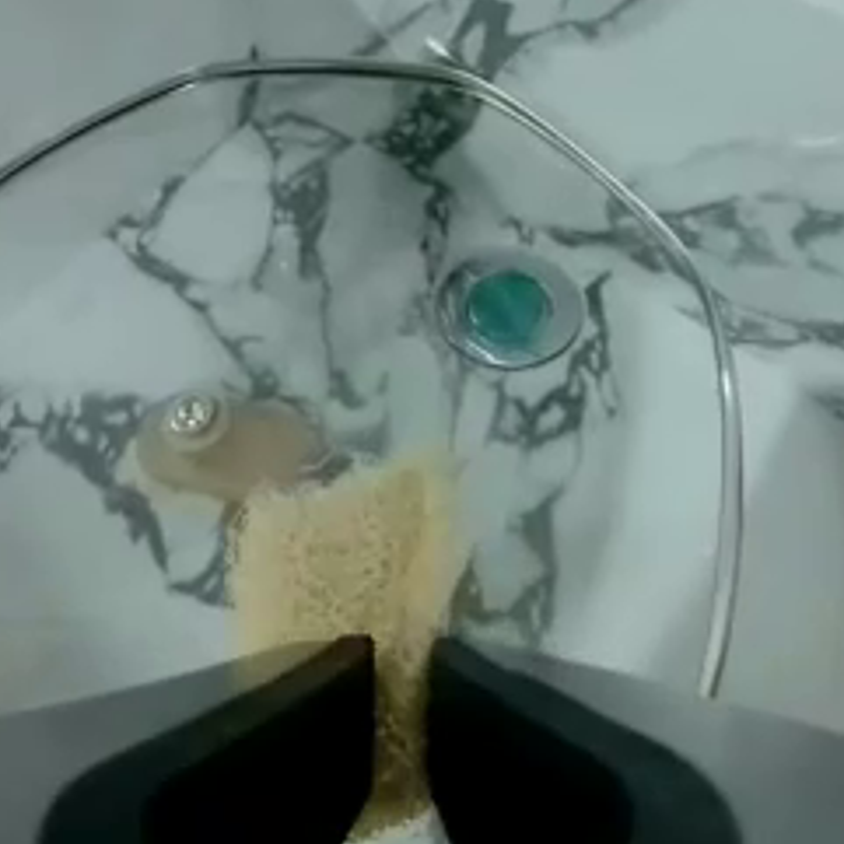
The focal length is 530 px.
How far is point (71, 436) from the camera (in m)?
0.201
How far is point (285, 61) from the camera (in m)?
0.253
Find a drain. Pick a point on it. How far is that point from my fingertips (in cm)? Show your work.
Where the fingertips would meet: pixel (367, 628), depth ≈ 10.7 cm
Drain: pixel (513, 309), depth ≈ 20.8 cm
Forward = object depth - fingertip depth = 20.8 - 10.7 = 10.1 cm
Right of the fingertips ≈ 5.2 cm
Down from the fingertips ≈ -8.1 cm
Straight-line distance = sqrt(forward^2 + right^2 + down^2) = sqrt(10.1^2 + 5.2^2 + (-8.1)^2) = 14.0 cm
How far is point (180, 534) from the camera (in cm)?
17.8
